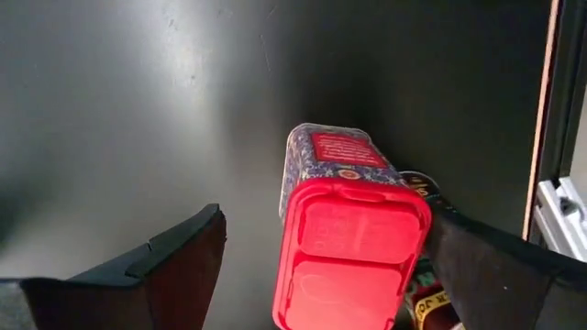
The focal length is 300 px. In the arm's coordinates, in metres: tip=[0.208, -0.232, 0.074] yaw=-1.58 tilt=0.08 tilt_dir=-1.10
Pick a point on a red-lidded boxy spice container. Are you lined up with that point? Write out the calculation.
Red-lidded boxy spice container: at (351, 247)
Going straight down, the gripper lands at: (323, 219)
Offset right in the image ~ 0.007 m
Offset up in the image ~ -0.003 m
Image right, in the arm's axes = (cos(yaw), sin(yaw)) = (cos(-1.58), sin(-1.58)) = (-0.009, -1.000)
Image up, in the arm's axes = (-sin(yaw), cos(yaw)) = (1.000, -0.009)
Move = offset right * image right + offset up * image up = 0.007 * (-0.009, -1.000) + (-0.003) * (1.000, -0.009) = (-0.003, -0.007) m
Target = tip + move = (0.208, -0.232) + (-0.003, -0.007) = (0.205, -0.239) m
Length of the move = sqrt((-0.003)**2 + (-0.007)**2) = 0.008 m
Lined up (within 0.02 m)? 0.008 < 0.02, so yes
